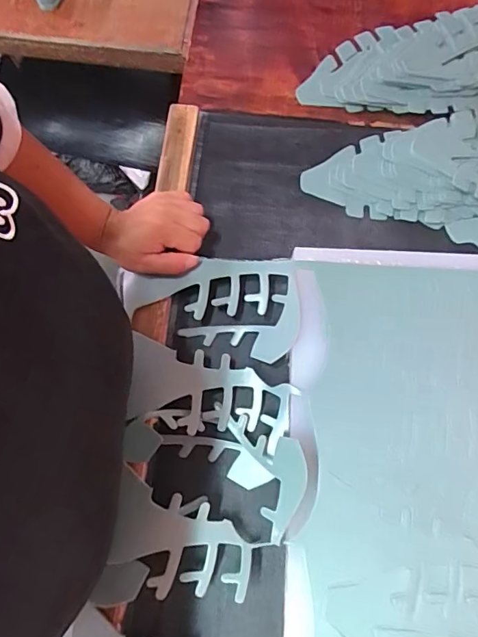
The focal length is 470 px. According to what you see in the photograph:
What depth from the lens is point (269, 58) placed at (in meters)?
0.583

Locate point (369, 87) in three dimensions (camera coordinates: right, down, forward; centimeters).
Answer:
(15.3, -27.2, 54.4)

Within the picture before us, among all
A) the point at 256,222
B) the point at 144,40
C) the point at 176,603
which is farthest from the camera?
the point at 144,40

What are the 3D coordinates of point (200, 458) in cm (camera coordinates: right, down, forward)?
(-3.7, 13.2, 45.5)

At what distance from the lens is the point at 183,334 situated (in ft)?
1.594

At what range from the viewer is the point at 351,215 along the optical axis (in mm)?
521

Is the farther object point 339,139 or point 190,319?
point 339,139

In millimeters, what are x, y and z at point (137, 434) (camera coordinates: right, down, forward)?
(-91, 102, 428)

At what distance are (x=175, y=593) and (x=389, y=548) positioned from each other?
0.640 feet

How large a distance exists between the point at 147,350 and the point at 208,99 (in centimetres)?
32.5

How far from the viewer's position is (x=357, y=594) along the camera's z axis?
40.0 centimetres

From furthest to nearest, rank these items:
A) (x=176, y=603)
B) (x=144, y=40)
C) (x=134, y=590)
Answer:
(x=144, y=40)
(x=176, y=603)
(x=134, y=590)

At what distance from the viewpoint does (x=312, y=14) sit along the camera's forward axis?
592 mm

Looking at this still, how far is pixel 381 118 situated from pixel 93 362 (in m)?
0.454

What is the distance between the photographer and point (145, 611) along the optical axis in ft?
1.446

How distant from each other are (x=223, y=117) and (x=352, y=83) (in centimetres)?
16.2

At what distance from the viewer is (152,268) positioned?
46.5 cm

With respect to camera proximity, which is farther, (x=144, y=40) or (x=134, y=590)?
(x=144, y=40)

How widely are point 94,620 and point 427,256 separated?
17.55 inches

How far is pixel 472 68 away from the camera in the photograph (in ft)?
1.734

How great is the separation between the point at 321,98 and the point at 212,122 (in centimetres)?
13.7

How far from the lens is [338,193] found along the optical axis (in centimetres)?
52.3

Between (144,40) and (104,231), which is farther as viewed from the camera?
(144,40)
